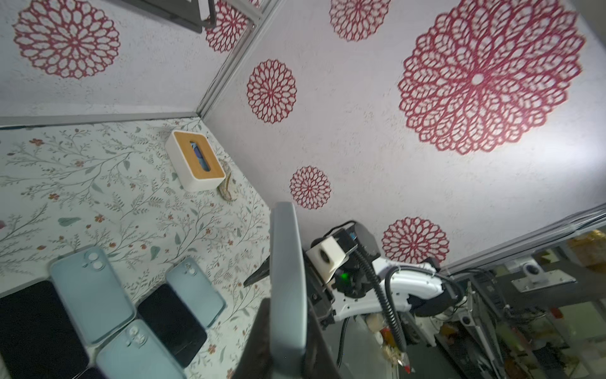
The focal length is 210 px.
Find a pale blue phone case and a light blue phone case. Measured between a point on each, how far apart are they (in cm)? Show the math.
Pale blue phone case: at (135, 357), depth ≈ 37.0 cm
Light blue phone case: at (99, 307), depth ≈ 37.5 cm
Difference across the image ≈ 10.4 cm
Depth difference = 37.5 - 37.0 = 0.5 cm
Total distance = √(difference across the image² + depth difference²) = √(10.4² + 0.5²) = 10.4 cm
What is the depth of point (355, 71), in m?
0.681
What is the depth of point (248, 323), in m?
0.548
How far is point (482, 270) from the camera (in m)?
0.681
